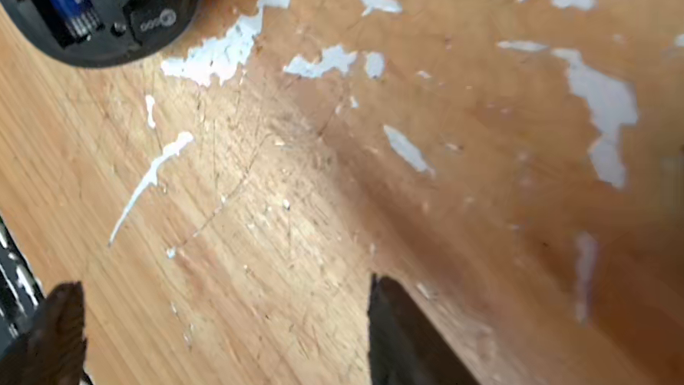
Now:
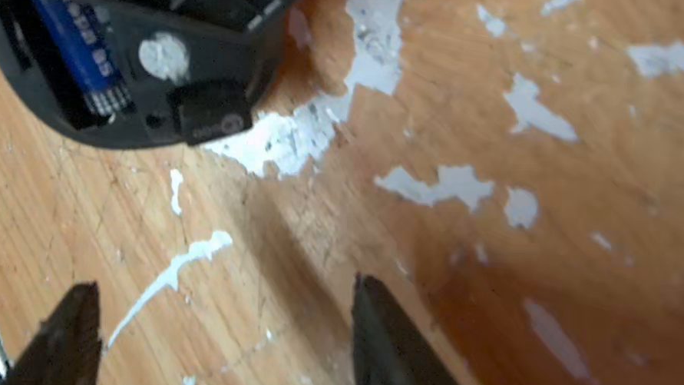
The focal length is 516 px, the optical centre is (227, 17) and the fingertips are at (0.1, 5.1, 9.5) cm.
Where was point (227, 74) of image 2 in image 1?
out of view
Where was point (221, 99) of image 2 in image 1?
[159, 4]
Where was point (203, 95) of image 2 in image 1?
[146, 4]
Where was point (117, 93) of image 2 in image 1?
[89, 16]
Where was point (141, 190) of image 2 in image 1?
[126, 117]
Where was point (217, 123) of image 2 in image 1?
[157, 17]
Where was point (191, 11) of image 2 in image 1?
out of view
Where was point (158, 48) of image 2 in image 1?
out of view
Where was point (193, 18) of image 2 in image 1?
out of view
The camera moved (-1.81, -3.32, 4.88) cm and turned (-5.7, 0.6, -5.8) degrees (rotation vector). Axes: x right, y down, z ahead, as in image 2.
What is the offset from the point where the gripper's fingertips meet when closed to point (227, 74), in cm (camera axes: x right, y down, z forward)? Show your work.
Same point in image 1: out of view, so can't triangulate
Depth ≈ 10.4 cm
Right of the camera = (x − centre x) × depth ÷ focal length = (227 − 227) × 10.4 ÷ 516 = 0.0 cm
Down from the camera = (y − centre y) × depth ÷ focal length = (74 − 17) × 10.4 ÷ 516 = 1.1 cm
Offset = (right, down, depth) − fingertips = (0.0, 1.1, 10.4) − (0.1, 5.1, 9.5) = (-0.1, -4.0, 0.9) cm
Is that point where the fingertips would close? no
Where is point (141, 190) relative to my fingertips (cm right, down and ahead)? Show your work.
Same point in image 1: (126, 117)
Lens distortion: small
Corrected for the turn = (126, 117) rotated by (5.7, -0.6, 5.8) degrees = (115, 54)
Disparity in y = 54 − 190 = -136 px
Pixels from centre = 54 − 17 = 37 px
Depth = (focal length × move down − pixels from centre × move ahead) ÷ disparity = (516 × (-3.32) − 37 × 4.88) ÷ (-136) = (-1713.12 − 180.56) ÷ (-136) = -1893.68 ÷ (-136) = 13.9 cm
Right of the camera ≈ -2.3 cm
Down from the camera ≈ 4.3 cm
Offset = (right, down, depth) − fingertips = (-2.3, 4.3, 13.9) − (0.1, 5.1, 9.5) = (-2.4, -0.8, 4.4) cm
Is that point where the fingertips would close? no
